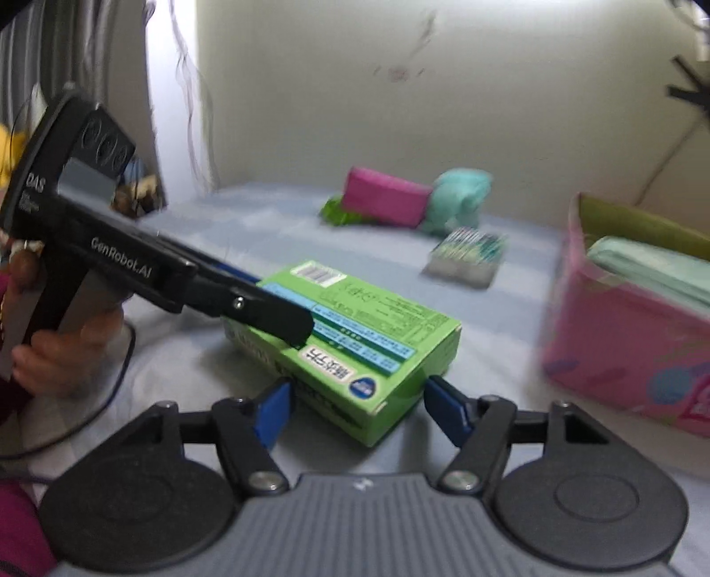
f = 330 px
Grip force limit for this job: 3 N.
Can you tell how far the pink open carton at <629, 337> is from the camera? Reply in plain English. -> From the lens, the pink open carton at <629, 337> is about 12.3 cm away.
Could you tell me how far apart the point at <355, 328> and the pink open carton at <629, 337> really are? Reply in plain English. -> In the real scene, the point at <355, 328> and the pink open carton at <629, 337> are separated by 13.5 cm, point to point.
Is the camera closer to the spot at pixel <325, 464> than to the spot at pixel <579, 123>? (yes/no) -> yes
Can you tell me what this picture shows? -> A gripper's dark jaws are around a green printed box on a pale cloth-covered surface, with a hand holding another black device at the left and a pink open container at the right.
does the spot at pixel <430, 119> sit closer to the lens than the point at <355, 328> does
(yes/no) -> no
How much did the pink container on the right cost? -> I can't tell its price from the photo.
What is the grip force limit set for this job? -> The grip force limit is 3 N.
